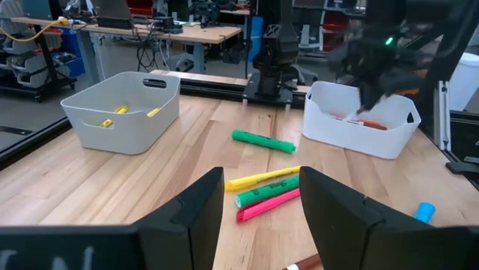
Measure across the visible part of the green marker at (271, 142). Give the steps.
True size: about 12.1 cm
Opposite edges: (232, 133), (295, 149)
Apparent size = sqrt((295 - 232)^2 + (149 - 133)^2) = 65 px
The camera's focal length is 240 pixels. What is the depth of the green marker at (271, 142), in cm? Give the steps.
Distance from the camera = focal length * true size / apparent size = 240 * 12.1 / 65 = 44.7 cm
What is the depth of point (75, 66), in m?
2.846
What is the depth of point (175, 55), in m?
3.077
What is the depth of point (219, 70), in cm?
255.9
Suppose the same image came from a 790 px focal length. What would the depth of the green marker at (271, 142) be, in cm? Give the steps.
Distance from the camera = focal length * true size / apparent size = 790 * 12.1 / 65 = 147.1 cm
